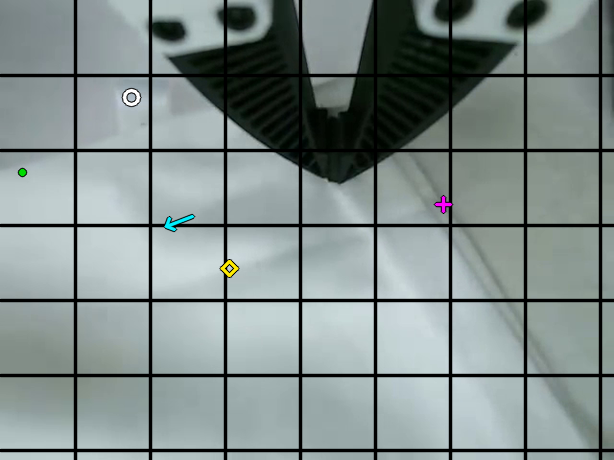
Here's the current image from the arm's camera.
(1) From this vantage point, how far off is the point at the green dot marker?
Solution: about 12 centimeters
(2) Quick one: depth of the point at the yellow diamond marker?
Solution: about 12 centimeters
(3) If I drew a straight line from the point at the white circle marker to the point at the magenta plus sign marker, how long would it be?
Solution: about 9 centimeters
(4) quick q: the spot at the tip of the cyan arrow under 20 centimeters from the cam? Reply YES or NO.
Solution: YES
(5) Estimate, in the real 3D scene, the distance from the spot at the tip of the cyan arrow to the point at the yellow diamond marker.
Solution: about 2 centimeters
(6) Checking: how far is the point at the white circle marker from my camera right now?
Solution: about 13 centimeters
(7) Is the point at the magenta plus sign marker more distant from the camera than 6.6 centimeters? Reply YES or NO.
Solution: YES
